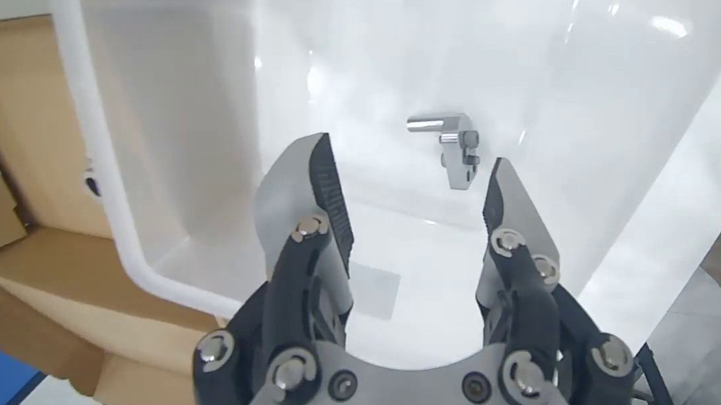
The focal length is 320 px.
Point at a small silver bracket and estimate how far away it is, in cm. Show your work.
Pixel: (455, 149)
Edge pixels: (431, 114), (475, 174)
Size in the image = sqrt((475 - 431)^2 + (174 - 114)^2) = 74 px
True size ≈ 4.7 cm
Distance = focal length * true size / size in the image = 320 * 4.7 / 74 = 20.3 cm
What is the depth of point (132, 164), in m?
0.148
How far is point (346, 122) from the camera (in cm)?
20.1
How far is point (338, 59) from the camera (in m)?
0.182
